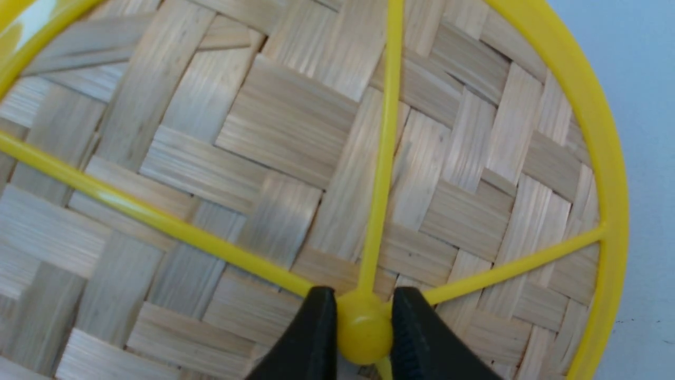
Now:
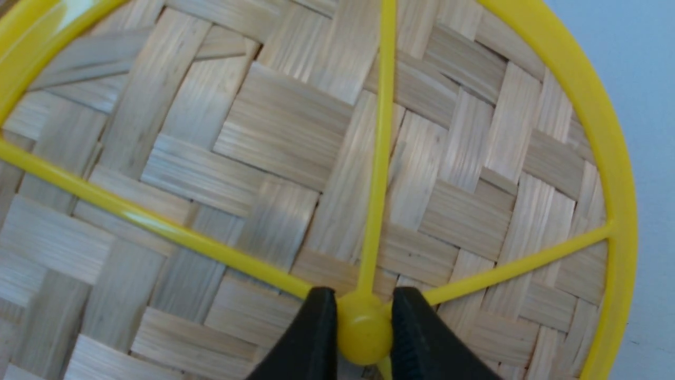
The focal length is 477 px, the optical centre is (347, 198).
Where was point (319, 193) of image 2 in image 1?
[322, 191]
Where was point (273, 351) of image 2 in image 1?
on the gripper
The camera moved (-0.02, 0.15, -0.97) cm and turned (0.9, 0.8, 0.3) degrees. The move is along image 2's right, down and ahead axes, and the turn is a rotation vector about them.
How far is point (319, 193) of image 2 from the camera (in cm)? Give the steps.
In image 1: (322, 191)
Lens distortion: small
Without the rotation = (322, 191) rotated by (-0.9, -0.8, -0.3) degrees = (315, 199)
Parallax in y = 199 - 193 = 6 px, too small to triangulate
Estimated depth ≈ 13.3 cm
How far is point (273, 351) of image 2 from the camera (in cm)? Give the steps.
In image 1: it moves with the camera, so can't triangulate
Estimated depth ≈ 8.6 cm
